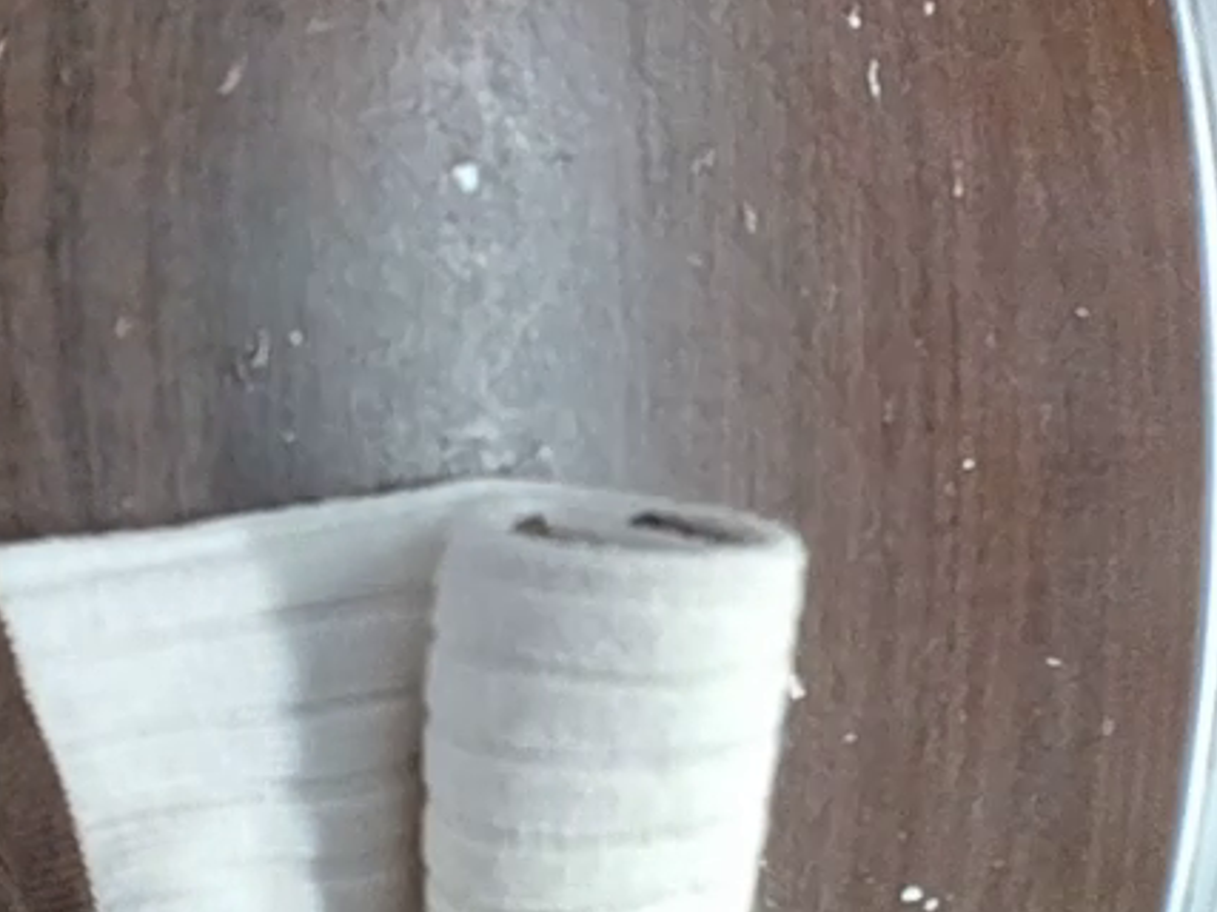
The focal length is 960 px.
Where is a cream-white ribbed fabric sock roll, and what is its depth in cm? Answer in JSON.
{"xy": [614, 634], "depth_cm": 6.9}
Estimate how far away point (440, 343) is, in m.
0.09
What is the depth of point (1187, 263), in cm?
19.1
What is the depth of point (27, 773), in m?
0.07
